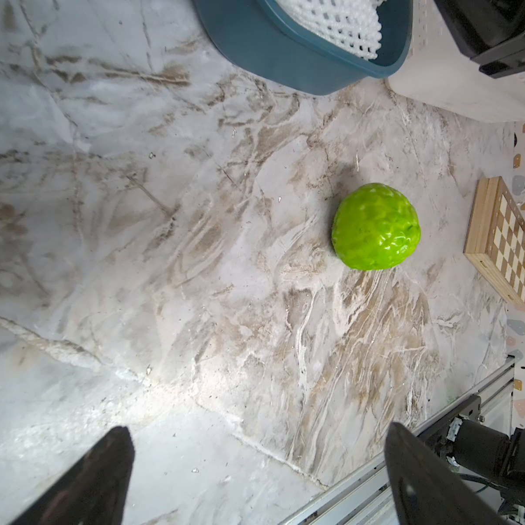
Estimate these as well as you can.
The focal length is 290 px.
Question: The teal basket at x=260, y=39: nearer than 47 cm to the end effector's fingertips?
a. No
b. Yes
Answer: b

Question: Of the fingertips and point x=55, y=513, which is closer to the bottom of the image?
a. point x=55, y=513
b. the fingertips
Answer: a

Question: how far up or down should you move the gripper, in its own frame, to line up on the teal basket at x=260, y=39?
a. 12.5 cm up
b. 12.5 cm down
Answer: a

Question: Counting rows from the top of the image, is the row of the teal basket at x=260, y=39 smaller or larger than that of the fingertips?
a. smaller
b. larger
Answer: a

